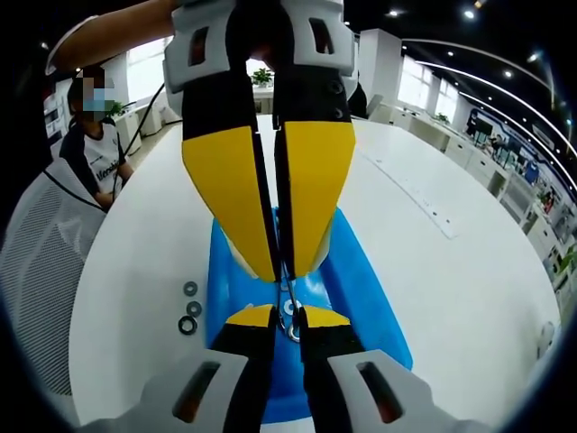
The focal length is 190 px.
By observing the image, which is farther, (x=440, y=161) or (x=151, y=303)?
(x=440, y=161)

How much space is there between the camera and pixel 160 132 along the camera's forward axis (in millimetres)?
3091

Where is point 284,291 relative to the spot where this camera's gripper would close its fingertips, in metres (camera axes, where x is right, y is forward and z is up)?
(-0.010, 0.043, -0.003)

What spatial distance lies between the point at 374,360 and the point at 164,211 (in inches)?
11.76

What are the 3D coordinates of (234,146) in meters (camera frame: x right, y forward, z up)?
(-0.015, 0.047, 0.020)

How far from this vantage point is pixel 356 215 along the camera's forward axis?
26.4 centimetres

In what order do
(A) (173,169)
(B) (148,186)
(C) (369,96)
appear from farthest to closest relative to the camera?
(C) (369,96)
(A) (173,169)
(B) (148,186)

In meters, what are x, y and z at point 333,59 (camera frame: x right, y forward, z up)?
(0.014, 0.046, 0.055)

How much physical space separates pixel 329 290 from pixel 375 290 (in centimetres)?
5.8

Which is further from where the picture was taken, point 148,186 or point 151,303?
point 148,186

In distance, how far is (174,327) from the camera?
0.131m

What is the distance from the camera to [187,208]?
250mm

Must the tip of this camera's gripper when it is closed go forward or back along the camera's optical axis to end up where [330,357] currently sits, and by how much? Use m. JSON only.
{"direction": "back", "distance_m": 0.069}

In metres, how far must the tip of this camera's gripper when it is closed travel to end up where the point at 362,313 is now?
0.058

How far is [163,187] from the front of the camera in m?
0.288

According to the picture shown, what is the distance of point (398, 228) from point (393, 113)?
12.183 ft

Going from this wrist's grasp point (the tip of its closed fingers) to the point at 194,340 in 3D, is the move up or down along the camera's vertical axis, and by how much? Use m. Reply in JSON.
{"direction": "down", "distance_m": 0.041}

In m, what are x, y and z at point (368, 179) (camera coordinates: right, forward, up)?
(0.152, 0.346, 0.081)

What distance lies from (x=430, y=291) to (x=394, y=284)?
0.179 ft

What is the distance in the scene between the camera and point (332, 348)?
63mm

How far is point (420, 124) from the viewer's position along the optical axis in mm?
2101

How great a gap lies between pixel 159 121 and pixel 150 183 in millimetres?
4332

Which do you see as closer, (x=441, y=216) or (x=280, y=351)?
(x=280, y=351)

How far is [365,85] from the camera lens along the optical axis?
116.21 inches

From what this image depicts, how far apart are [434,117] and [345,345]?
5667 mm

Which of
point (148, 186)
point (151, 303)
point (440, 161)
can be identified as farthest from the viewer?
point (440, 161)

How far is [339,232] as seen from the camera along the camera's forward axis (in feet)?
0.587
